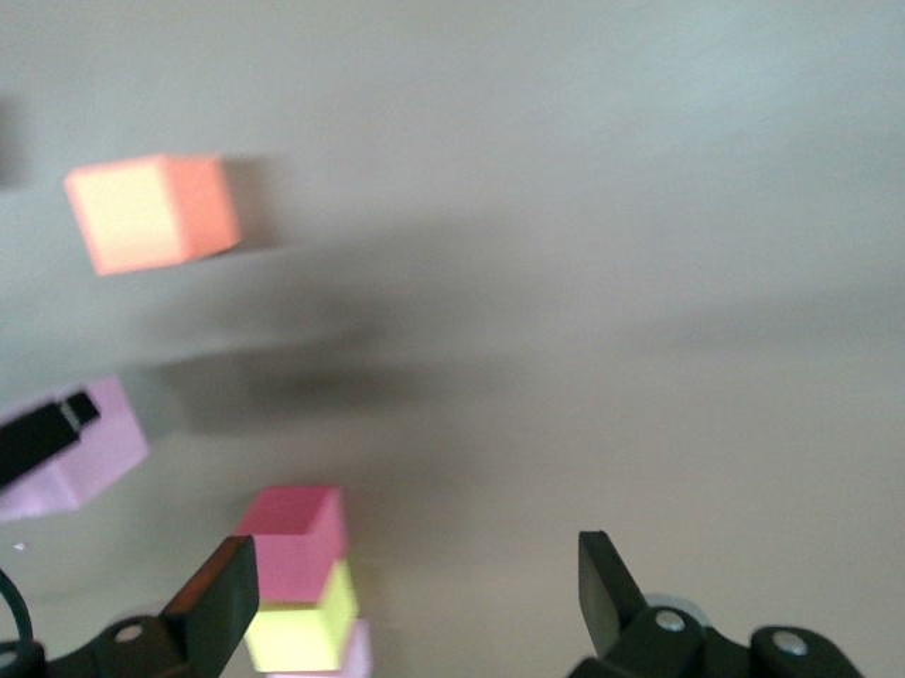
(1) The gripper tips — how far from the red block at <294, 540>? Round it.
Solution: 25 centimeters away.
